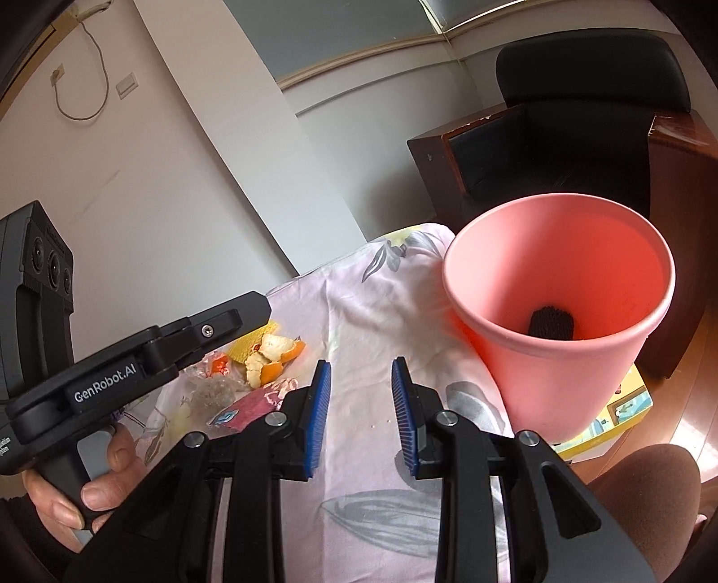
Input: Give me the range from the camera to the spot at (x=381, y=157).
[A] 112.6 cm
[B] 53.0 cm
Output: A
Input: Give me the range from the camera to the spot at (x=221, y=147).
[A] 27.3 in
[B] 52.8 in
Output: A
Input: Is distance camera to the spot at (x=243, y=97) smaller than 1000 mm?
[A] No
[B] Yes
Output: B
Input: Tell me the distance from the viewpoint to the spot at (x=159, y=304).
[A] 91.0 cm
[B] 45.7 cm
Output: A
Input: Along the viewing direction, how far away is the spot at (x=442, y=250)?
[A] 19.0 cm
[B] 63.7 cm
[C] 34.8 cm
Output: C
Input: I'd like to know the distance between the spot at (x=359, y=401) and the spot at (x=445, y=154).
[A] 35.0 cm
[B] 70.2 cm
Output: B
